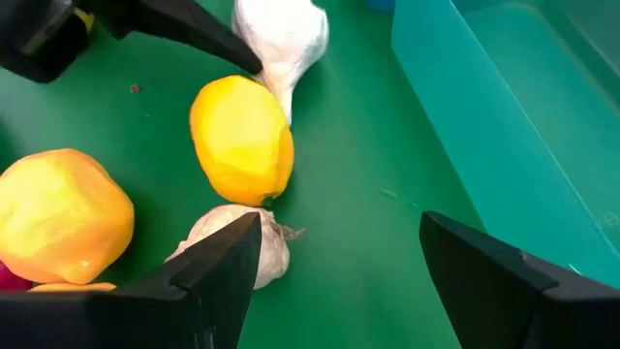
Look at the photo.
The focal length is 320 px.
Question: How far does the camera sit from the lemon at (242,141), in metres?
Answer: ~0.148 m

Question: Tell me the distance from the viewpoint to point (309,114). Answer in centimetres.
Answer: ~20.6 cm

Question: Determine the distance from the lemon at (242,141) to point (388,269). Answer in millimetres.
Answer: ~102 mm

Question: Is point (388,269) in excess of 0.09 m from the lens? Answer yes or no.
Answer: yes

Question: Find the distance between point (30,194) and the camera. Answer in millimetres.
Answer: ~134 mm

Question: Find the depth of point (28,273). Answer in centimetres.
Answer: ~13.4 cm

